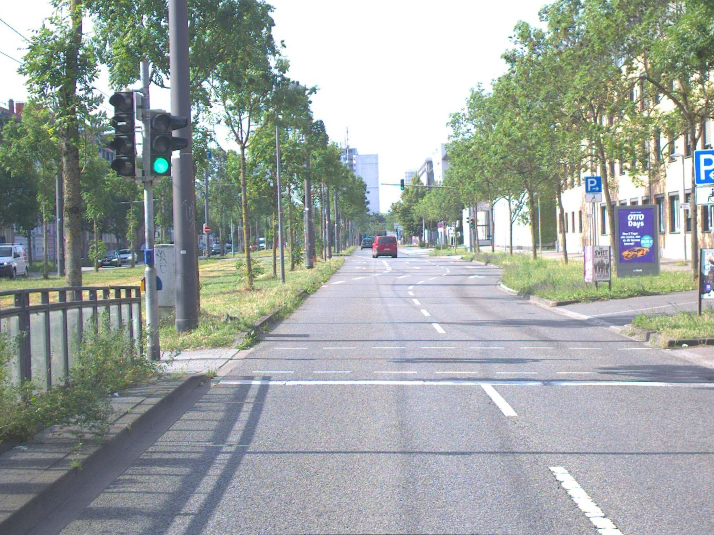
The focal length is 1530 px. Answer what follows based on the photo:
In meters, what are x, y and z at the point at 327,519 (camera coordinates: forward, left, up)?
(8.49, 0.16, -1.39)

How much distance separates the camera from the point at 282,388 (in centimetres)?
1617

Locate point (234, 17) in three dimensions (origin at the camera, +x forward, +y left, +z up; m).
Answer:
(27.81, 2.21, 4.52)

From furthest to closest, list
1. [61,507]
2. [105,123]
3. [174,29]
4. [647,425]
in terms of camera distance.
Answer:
[174,29] > [105,123] > [647,425] > [61,507]

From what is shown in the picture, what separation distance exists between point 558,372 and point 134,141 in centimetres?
603

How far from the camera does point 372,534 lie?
810 cm

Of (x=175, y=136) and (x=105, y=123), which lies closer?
(x=105, y=123)

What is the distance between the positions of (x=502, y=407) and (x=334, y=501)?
5466mm

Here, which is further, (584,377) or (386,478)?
(584,377)

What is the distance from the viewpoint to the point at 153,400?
13.8 m

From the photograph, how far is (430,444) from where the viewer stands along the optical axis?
11.7 metres

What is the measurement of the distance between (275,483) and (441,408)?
4.55m

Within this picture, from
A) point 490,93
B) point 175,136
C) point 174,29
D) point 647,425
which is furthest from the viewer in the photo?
point 490,93

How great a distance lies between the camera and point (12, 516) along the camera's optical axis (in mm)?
7940

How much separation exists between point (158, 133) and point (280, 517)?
38.3 feet

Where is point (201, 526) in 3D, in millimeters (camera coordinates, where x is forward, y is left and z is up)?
(8340, 849, -1401)

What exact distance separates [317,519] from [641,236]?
4132 cm

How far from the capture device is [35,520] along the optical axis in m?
8.00

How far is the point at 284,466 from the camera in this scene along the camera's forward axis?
424 inches

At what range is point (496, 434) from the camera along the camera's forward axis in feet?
40.5

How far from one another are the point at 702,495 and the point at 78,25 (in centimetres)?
959

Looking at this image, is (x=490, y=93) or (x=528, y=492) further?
(x=490, y=93)

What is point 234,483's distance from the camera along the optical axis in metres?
9.82
